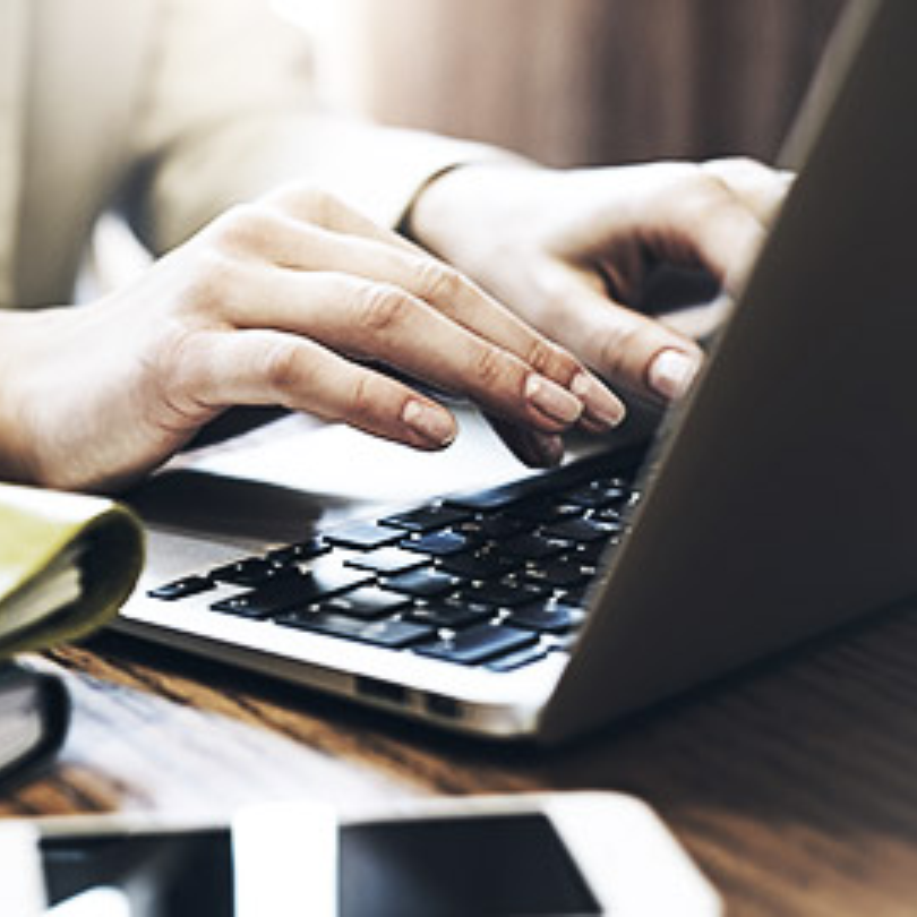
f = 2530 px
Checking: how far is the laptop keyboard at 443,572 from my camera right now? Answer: Around 75.3cm.
